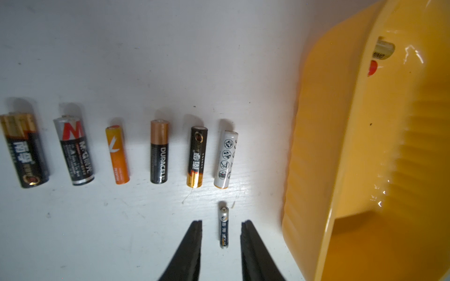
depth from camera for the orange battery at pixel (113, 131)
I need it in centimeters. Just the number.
11.7
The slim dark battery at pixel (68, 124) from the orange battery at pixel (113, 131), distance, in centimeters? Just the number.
2.7
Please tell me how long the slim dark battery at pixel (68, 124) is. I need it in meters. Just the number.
0.048
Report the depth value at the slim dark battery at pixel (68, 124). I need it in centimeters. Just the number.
10.7
